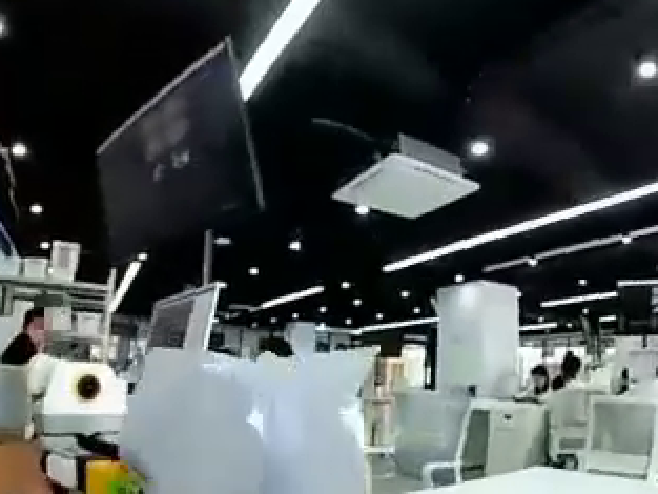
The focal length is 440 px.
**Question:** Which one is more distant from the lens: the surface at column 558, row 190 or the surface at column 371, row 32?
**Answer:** surface at column 558, row 190

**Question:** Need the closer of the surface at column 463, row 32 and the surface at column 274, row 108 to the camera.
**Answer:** surface at column 463, row 32

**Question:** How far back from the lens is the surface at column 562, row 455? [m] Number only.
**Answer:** 2.90

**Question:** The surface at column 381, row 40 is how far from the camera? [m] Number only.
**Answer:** 2.59

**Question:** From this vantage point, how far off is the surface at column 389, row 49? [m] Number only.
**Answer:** 2.67

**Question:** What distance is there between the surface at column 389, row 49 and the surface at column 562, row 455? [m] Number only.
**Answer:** 3.19

